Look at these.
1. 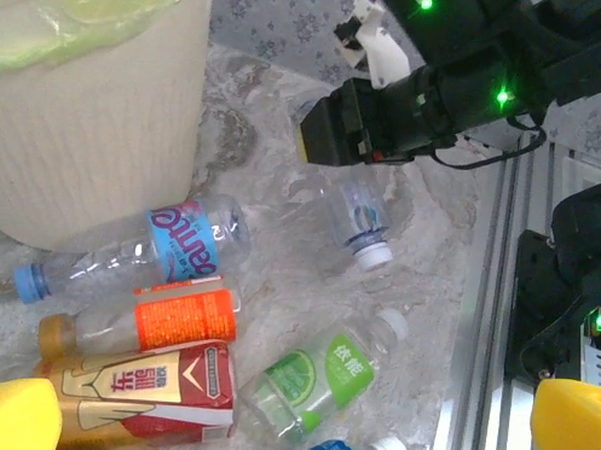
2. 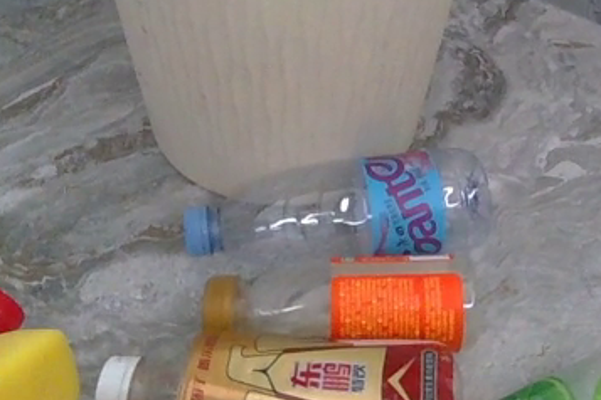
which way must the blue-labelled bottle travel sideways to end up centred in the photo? left
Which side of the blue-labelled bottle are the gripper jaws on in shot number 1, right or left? right
